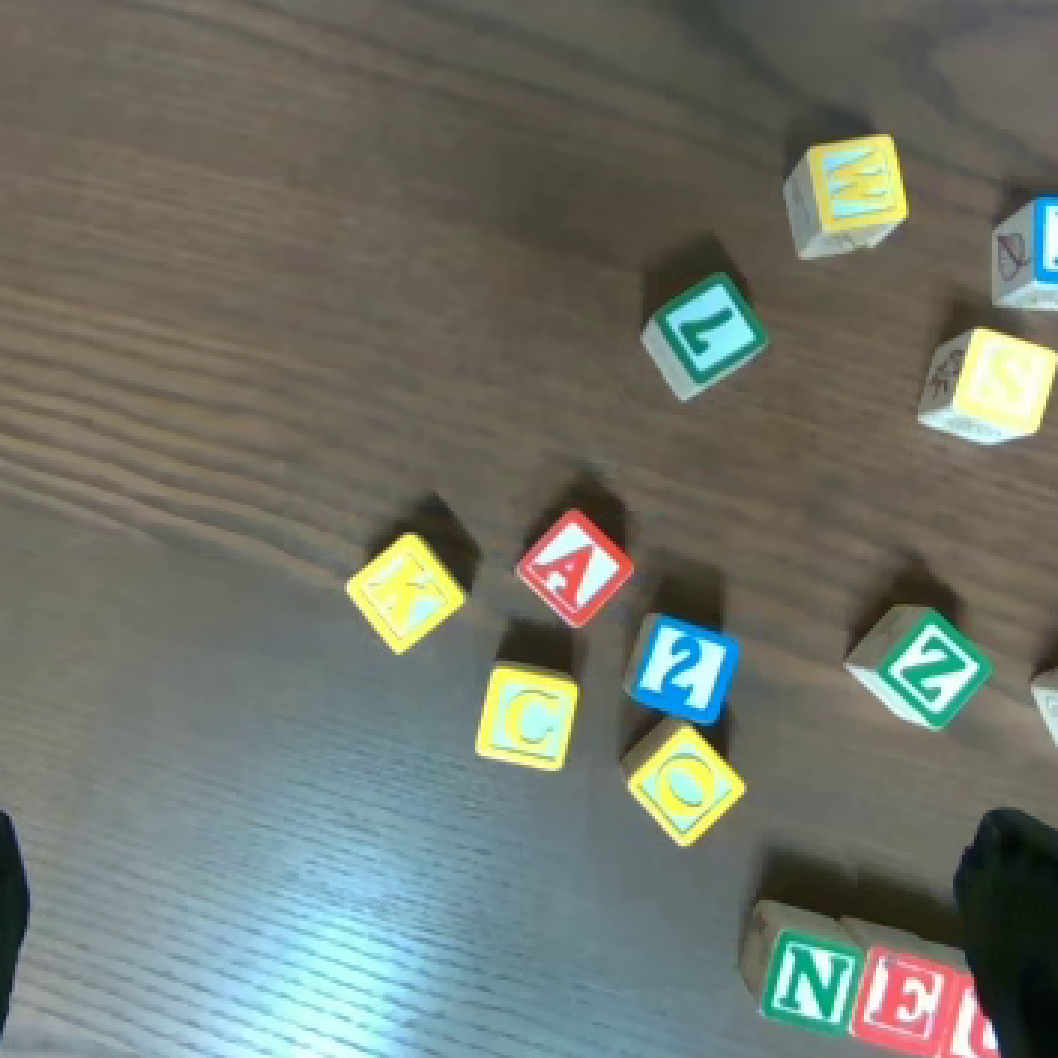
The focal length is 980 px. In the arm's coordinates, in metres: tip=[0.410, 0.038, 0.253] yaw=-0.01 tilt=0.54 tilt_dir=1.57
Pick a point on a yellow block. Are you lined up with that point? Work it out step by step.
Yellow block: pixel (530, 697)
Spot straight below the gripper: (481, 678)
Gap right in the picture: about 0.016 m
Gap up in the picture: about -0.004 m
Picture right, in the arm's axes = (cos(yaw), sin(yaw)) = (cos(-0.01), sin(-0.01)) = (1.000, -0.010)
Picture up, in the arm's axes = (-sin(yaw), cos(yaw)) = (0.010, 1.000)
Move = gap right * picture right + gap up * picture up = 0.016 * (1.000, -0.010) + (-0.004) * (0.010, 1.000) = (0.016, -0.004) m
Goal = tip + move = (0.410, 0.038) + (0.016, -0.004) = (0.426, 0.034) m
Length of the move = sqrt(0.016^2 + (-0.004)^2) = 0.016 m
Lined up (within 0.02 m)? 0.016 < 0.02, so yes
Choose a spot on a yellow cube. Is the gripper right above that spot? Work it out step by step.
Yellow cube: pixel (404, 593)
Spot straight below the gripper: (481, 678)
Gap right in the picture: about -0.026 m
Gap up in the picture: about 0.030 m
Picture right, in the arm's axes = (cos(yaw), sin(yaw)) = (cos(-0.01), sin(-0.01)) = (1.000, -0.010)
Picture up, in the arm's axes = (-sin(yaw), cos(yaw)) = (0.010, 1.000)
Move = gap right * picture right + gap up * picture up = -0.026 * (1.000, -0.010) + 0.030 * (0.010, 1.000) = (-0.026, 0.030) m
Goal = tip + move = (0.410, 0.038) + (-0.026, 0.030) = (0.384, 0.068) m
Length of the move = sqrt((-0.026)^2 + 0.030^2) = 0.040 m
Lined up (within 0.02 m)? 0.040 >= 0.02, so no
